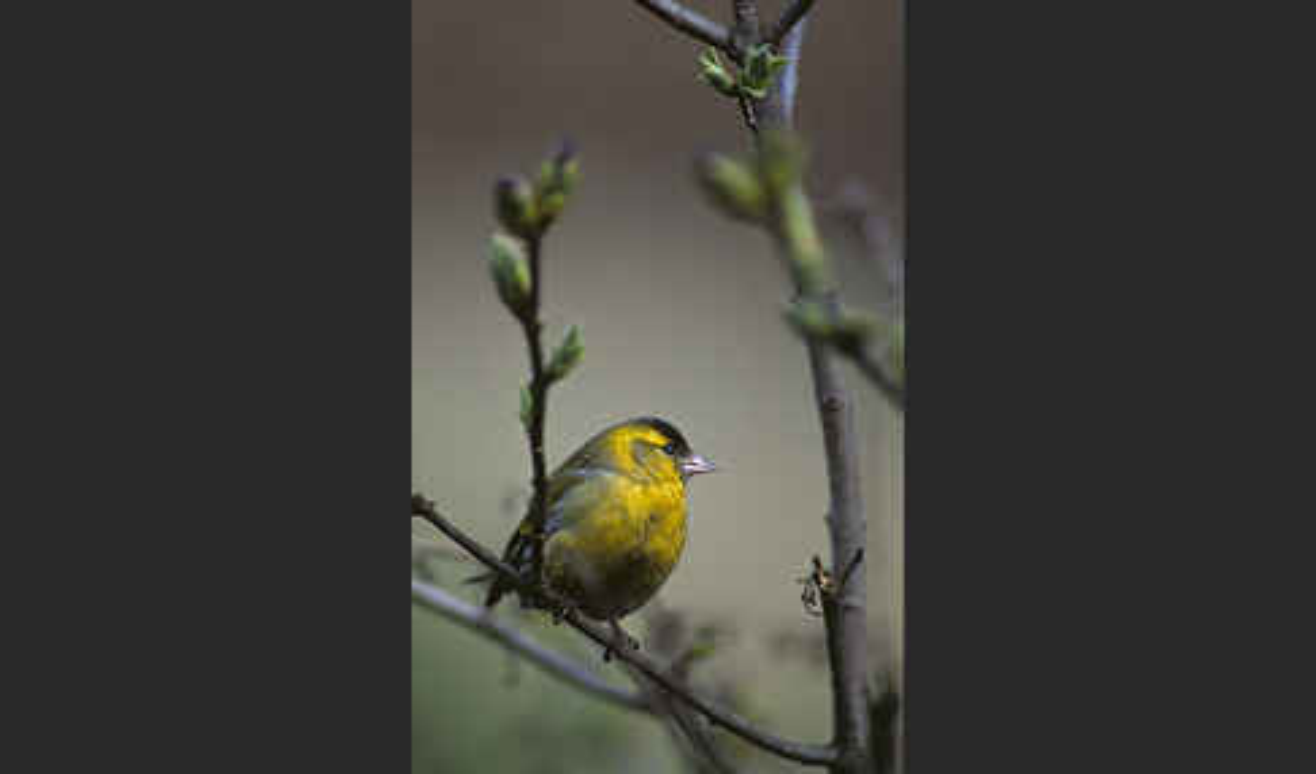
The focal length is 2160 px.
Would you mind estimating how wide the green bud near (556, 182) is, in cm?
Looks like 1.1 centimetres.
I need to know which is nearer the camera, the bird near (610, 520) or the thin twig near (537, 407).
That's the thin twig.
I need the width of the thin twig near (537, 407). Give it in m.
Looks like 0.004 metres.
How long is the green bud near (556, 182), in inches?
1.1 inches.
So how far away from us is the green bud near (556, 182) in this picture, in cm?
It's 66.1 centimetres away.
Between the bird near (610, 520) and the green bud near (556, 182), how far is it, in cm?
Around 27.9 centimetres, point to point.
